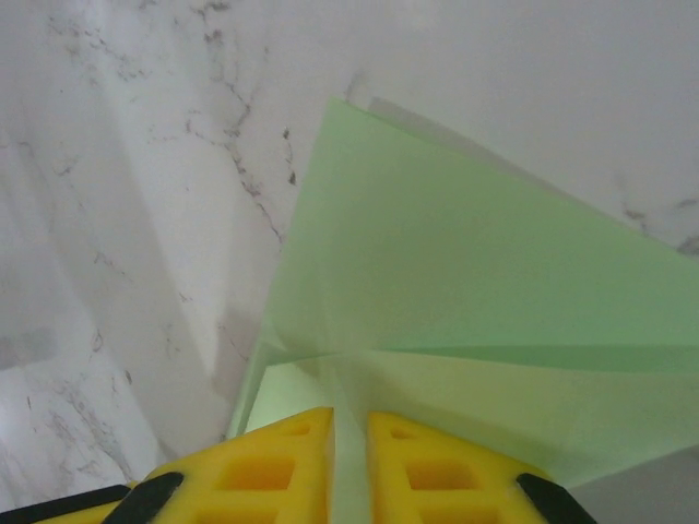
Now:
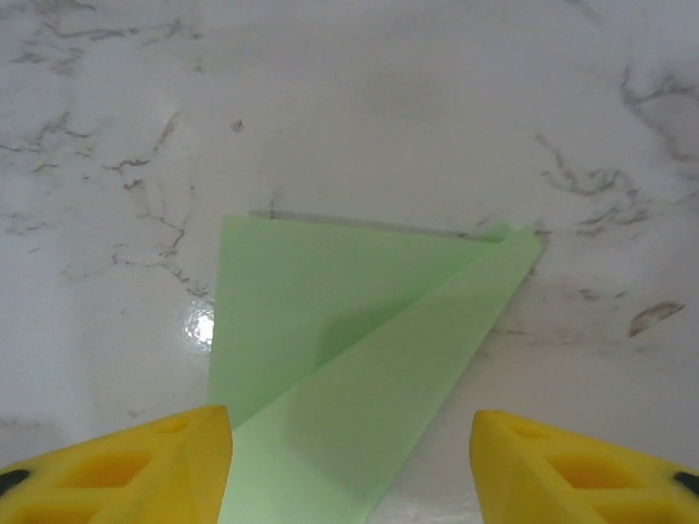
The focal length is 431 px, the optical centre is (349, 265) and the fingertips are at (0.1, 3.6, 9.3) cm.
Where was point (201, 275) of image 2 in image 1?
[257, 168]
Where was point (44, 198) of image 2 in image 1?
[142, 42]
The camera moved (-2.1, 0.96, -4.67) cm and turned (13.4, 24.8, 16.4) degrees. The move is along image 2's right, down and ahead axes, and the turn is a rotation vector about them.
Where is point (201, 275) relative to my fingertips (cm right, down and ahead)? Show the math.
Same point in image 1: (257, 168)
Lens distortion: small
With the camera's turn undone = (257, 168) rotated by (-13.4, -24.8, -16.4) degrees = (17, 327)
Disparity in x = 17 - 201 = -184 px
Pixels from centre = 17 - 349 = -332 px
Depth = (focal length · move right - pixels from centre · move ahead) / disparity = (431 · (-2.1) - (-332) · (-4.67)) / (-184) = (-905.1 - 1550.44) / (-184) = -2455.54 / (-184) = 13.3 cm
Right of the camera = (x - centre x) · depth / focal length = (201 - 349) · 13.3 / 431 = -4.6 cm
Down from the camera = (y - centre y) · depth / focal length = (275 - 265) · 13.3 / 431 = 0.3 cm
Offset = (right, down, depth) - fingertips = (-4.6, 0.3, 13.3) - (0.1, 3.6, 9.3) = (-4.7, -3.3, 4.0) cm
Between the fingers? no
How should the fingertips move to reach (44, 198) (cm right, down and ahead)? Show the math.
Same point in image 1: (142, 42)
Lens distortion: small
With the camera's turn undone = (142, 42) rotated by (-13.4, -24.8, -16.4) degrees = (-201, 211)
Disparity in x = -201 - 44 = -245 px
Pixels from centre = -201 - 349 = -550 px
Depth = (focal length · move right - pixels from centre · move ahead) / disparity = (431 · (-2.1) - (-550) · (-4.67)) / (-245) = (-905.1 - 2568.5) / (-245) = -3473.6 / (-245) = 14.2 cm
Right of the camera ≈ -10.2 cm
Down from the camera ≈ -2.3 cm
Offset = (right, down, depth) - fingertips = (-10.2, -2.3, 14.2) - (0.1, 3.6, 9.3) = (-10.3, -5.9, 4.9) cm
Between the fingers? no
